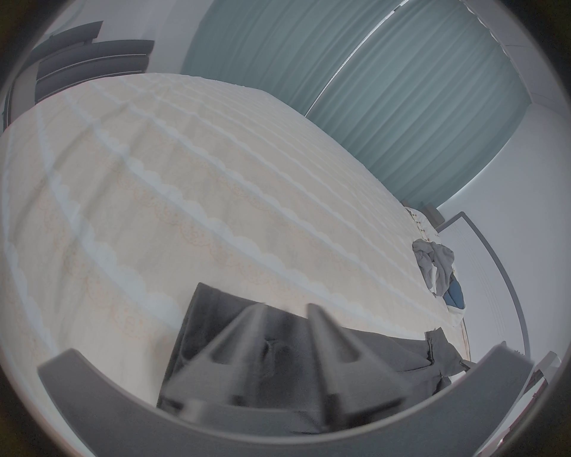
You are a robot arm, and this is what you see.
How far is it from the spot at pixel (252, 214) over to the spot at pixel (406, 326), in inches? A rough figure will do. 12in
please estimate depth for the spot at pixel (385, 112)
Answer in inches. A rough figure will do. 40in
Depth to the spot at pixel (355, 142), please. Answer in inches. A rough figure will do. 49in
